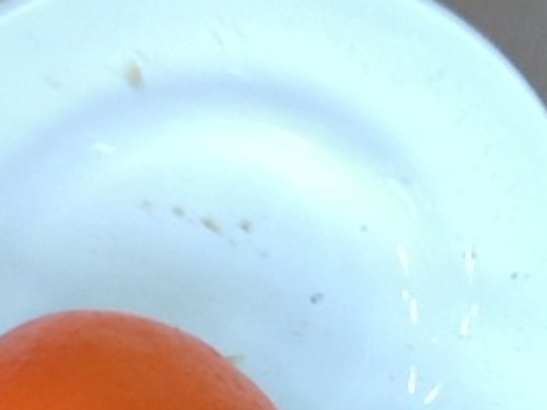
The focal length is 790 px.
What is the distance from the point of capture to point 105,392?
124mm

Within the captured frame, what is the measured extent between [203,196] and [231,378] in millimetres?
86

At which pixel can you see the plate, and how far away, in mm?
(311,176), 225 mm

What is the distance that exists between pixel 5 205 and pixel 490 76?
13.1cm

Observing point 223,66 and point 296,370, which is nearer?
point 223,66

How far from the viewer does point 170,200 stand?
8.58 inches

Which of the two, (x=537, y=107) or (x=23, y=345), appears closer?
(x=23, y=345)

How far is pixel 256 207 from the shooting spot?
0.735 ft

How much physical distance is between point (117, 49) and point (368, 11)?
62 millimetres

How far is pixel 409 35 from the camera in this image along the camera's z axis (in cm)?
20.6

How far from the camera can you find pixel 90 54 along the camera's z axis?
194mm

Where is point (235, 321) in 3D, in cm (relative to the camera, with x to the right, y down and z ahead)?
(-1.1, 3.4, 23.2)

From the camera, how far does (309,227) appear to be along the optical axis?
229 millimetres

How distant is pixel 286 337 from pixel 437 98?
0.080 meters

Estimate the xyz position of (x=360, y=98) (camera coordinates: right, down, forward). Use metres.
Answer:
(0.022, -0.028, 0.215)

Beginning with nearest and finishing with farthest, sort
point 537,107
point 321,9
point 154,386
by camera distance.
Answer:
1. point 154,386
2. point 321,9
3. point 537,107

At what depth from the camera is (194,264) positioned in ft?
0.736

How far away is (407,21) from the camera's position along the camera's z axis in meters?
0.204
